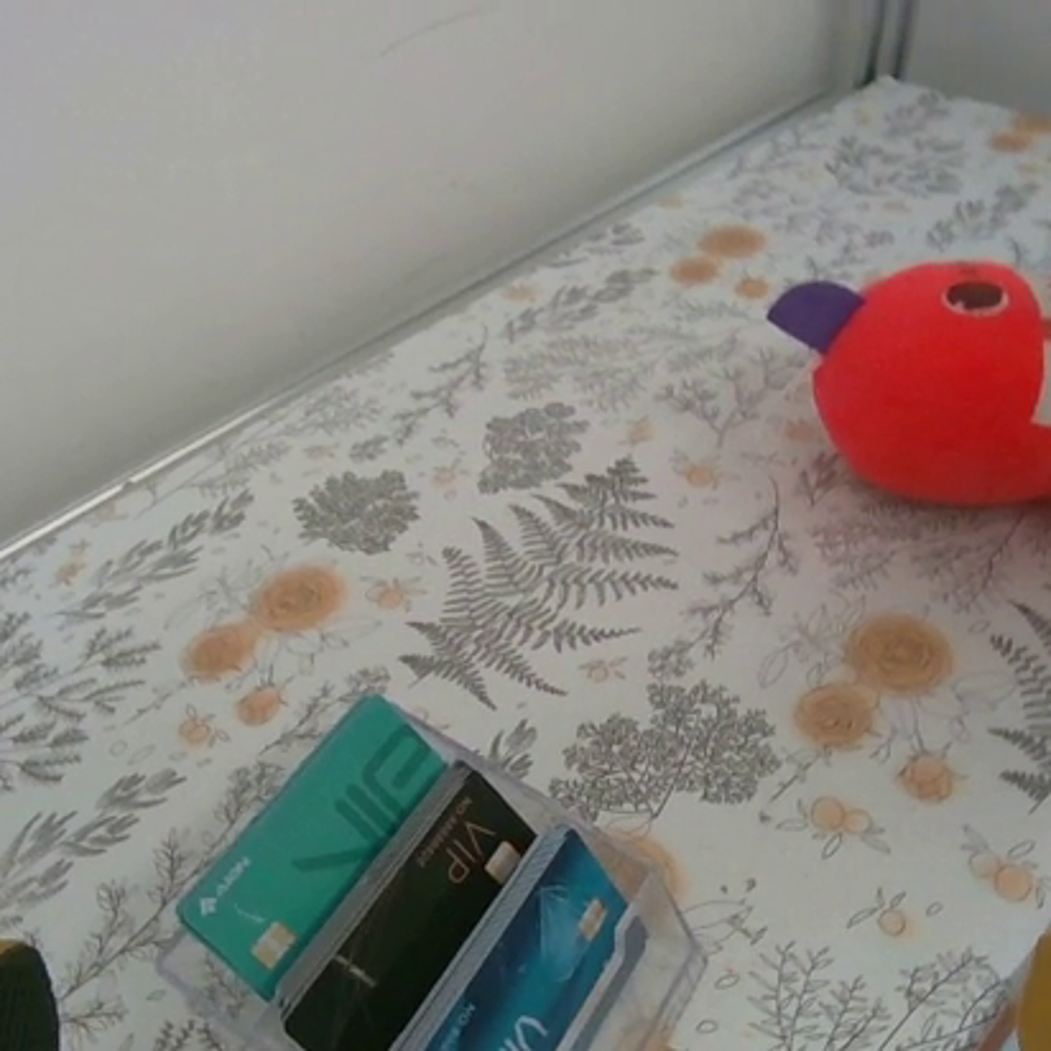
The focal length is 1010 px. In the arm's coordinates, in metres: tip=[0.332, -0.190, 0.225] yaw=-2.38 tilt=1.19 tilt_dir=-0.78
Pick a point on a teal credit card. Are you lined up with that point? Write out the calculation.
Teal credit card: at (281, 878)
Spot straight below the gripper: below the image
Error right in the image ≈ -0.085 m
Error up in the image ≈ 0.099 m
Image right, in the arm's axes = (cos(yaw), sin(yaw)) = (cos(-2.38), sin(-2.38)) = (-0.724, -0.690)
Image up, in the arm's axes = (-sin(yaw), cos(yaw)) = (0.690, -0.724)
Move = error right × image right + error up × image up = -0.085 × (-0.724, -0.690) + 0.099 × (0.690, -0.724) = (0.130, -0.013) m
Target = tip + move = (0.332, -0.190) + (0.130, -0.013) = (0.462, -0.203) m
Distance to move = √(0.130² + (-0.013)²) = 0.131 m
Lined up (within 0.02 m)? 0.131 ≥ 0.02, so no
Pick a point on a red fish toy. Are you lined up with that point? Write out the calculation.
Red fish toy: at (978, 383)
Spot straight below the gripper: below the image
Error right in the image ≈ 0.155 m
Error up in the image ≈ 0.273 m
Image right, in the arm's axes = (cos(yaw), sin(yaw)) = (cos(-2.38), sin(-2.38)) = (-0.724, -0.690)
Image up, in the arm's axes = (-sin(yaw), cos(yaw)) = (0.690, -0.724)
Move = error right × image right + error up × image up = 0.155 × (-0.724, -0.690) + 0.273 × (0.690, -0.724) = (0.076, -0.305) m
Target = tip + move = (0.332, -0.190) + (0.076, -0.305) = (0.408, -0.495) m
Distance to move = √(0.076² + (-0.305)²) = 0.314 m
Lined up (within 0.02 m)? 0.314 ≥ 0.02, so no
